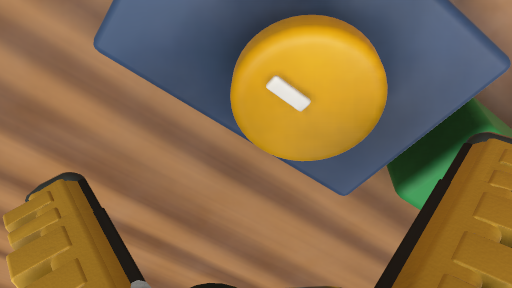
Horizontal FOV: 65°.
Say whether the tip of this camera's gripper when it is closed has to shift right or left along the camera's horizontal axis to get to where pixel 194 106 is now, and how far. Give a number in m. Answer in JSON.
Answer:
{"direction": "left", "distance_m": 0.029}

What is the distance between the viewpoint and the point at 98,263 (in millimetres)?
94

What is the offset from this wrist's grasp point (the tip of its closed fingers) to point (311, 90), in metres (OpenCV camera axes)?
(0.012, -0.030, -0.012)

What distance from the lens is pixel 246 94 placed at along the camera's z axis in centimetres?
11.9

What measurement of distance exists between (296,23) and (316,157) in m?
0.045

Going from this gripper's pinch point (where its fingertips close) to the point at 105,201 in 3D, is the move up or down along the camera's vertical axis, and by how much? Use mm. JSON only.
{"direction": "down", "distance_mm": 27}

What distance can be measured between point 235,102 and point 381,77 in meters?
0.043

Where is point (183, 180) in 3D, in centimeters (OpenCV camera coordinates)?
(-4.9, 2.5, 26.9)

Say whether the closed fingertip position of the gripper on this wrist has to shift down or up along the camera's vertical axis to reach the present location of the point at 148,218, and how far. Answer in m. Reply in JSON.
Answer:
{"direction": "down", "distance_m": 0.041}

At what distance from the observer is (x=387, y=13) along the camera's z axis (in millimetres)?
134

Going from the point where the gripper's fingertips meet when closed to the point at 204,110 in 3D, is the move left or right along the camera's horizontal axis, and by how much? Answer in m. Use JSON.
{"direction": "left", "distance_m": 0.025}

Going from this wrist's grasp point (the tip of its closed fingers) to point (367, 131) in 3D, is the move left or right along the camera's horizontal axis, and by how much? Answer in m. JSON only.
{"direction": "right", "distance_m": 0.031}

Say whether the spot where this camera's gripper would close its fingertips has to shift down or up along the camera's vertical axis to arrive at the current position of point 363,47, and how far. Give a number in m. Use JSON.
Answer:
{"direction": "up", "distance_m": 0.041}

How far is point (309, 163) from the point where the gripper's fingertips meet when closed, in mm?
52

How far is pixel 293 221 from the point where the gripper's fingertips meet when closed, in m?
0.169

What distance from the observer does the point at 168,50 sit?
5.72 inches

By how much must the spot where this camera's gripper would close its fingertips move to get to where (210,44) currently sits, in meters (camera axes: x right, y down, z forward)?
(-0.021, -0.050, 0.014)

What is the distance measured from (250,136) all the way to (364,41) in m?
0.045

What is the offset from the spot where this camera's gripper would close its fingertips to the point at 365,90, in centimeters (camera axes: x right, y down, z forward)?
(2.7, -3.0, -1.3)

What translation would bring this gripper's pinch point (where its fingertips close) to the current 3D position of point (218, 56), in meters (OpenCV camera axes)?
(-0.018, -0.046, 0.017)
